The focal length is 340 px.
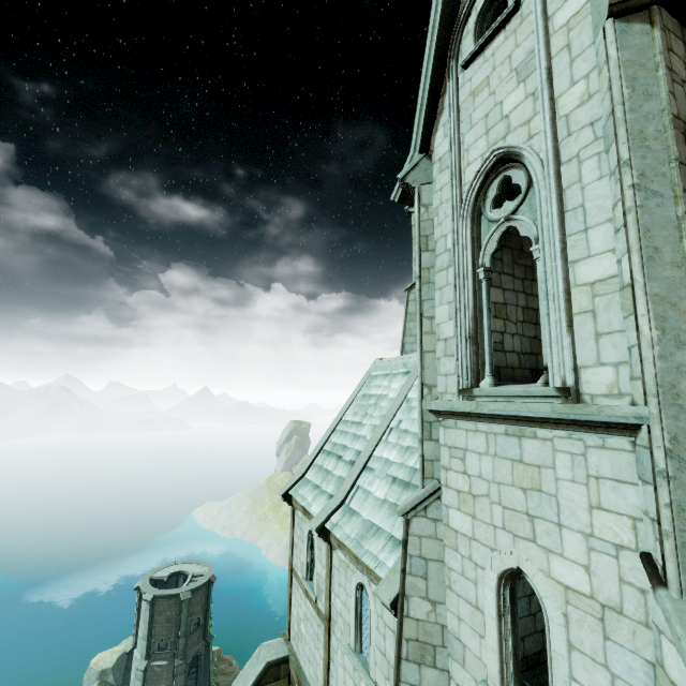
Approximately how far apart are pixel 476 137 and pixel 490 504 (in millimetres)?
6527

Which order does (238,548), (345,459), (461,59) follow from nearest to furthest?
(461,59), (345,459), (238,548)

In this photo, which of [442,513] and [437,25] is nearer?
[442,513]

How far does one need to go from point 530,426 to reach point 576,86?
4.78 metres

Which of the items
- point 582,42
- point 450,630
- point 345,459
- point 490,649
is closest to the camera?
point 582,42

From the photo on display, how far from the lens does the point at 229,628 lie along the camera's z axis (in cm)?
5691

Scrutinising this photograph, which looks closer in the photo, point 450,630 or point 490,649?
point 490,649

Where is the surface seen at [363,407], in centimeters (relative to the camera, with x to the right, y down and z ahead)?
(90, 279, 1473)

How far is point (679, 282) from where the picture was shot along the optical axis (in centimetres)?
360

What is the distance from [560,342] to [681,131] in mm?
2991

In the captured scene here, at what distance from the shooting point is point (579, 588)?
4234 mm

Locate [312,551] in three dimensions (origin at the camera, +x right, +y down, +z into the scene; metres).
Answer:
(-1.14, 7.79, 12.82)

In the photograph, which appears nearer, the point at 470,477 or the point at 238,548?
the point at 470,477

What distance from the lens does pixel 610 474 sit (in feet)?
13.2

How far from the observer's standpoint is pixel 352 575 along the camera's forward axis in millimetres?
9641

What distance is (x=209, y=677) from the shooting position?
33812 millimetres

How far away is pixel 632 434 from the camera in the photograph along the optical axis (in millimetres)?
3820

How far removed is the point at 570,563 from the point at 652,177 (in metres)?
4.70

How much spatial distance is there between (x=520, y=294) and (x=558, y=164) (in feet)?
11.8

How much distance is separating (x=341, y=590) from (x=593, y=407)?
9.42m

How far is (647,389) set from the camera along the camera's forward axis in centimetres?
355

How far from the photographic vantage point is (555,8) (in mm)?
5129

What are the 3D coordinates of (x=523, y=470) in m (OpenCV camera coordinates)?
(2.65, 1.86, 5.03)
